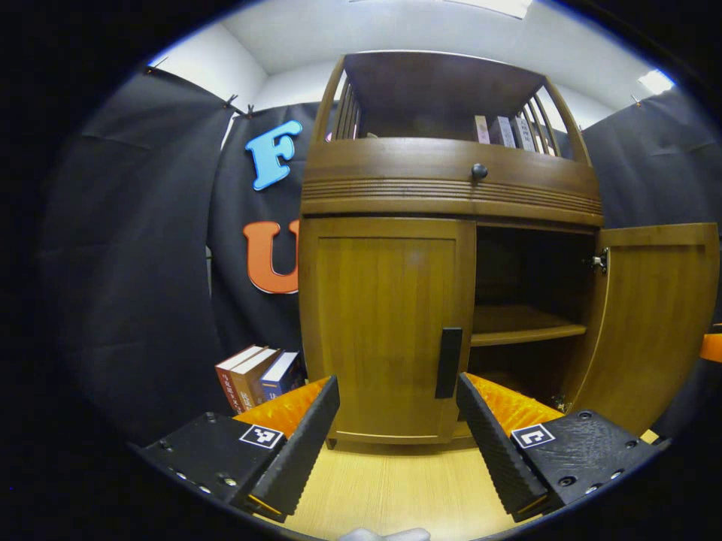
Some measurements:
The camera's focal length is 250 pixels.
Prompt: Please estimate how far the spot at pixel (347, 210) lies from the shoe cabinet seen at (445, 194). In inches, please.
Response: 5.7 in.

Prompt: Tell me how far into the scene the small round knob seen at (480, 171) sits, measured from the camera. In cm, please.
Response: 29.5 cm.

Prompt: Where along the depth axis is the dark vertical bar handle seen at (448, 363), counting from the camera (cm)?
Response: 31.1 cm.

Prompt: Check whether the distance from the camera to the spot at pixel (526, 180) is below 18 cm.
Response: Nope.

